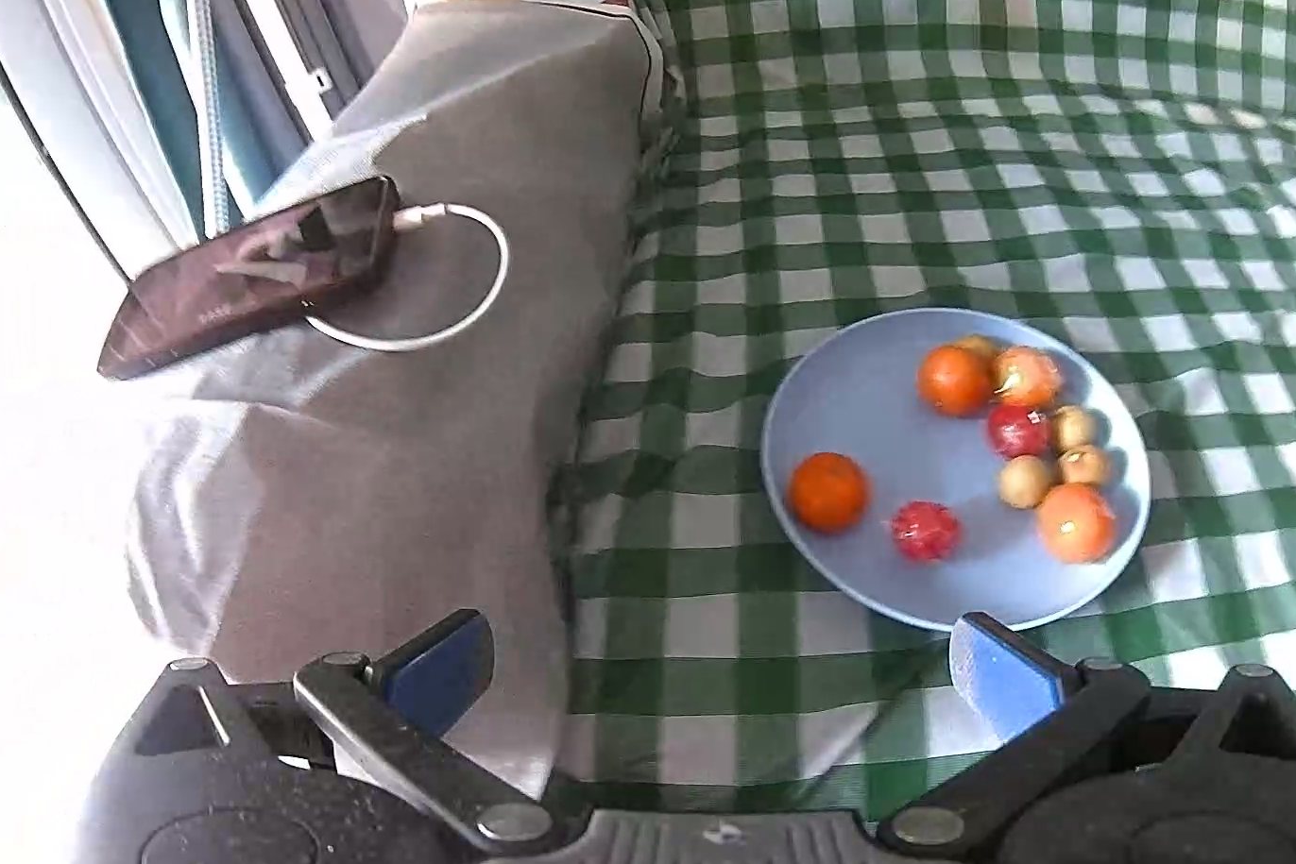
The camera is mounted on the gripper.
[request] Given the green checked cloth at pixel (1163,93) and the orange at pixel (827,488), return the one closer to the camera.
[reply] the orange
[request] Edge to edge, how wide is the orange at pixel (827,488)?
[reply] 37 millimetres
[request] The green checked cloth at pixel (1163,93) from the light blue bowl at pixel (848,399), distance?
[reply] 521 millimetres
